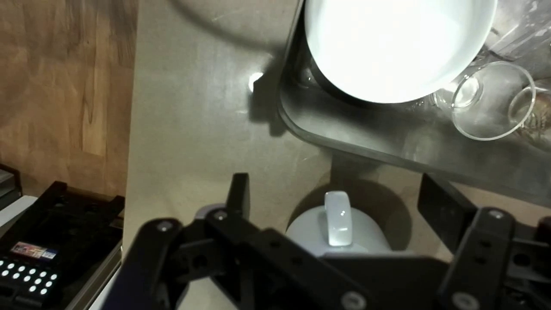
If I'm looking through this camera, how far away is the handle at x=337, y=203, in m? 0.179 metres
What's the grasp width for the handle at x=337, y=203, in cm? 1.3 centimetres
